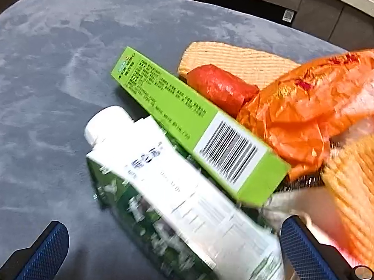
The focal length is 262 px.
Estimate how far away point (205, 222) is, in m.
0.11
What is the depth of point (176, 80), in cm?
15.3
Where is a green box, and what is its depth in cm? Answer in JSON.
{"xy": [197, 127], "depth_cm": 13.3}
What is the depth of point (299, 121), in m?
0.12
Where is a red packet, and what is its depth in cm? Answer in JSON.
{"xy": [221, 85], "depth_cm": 17.9}
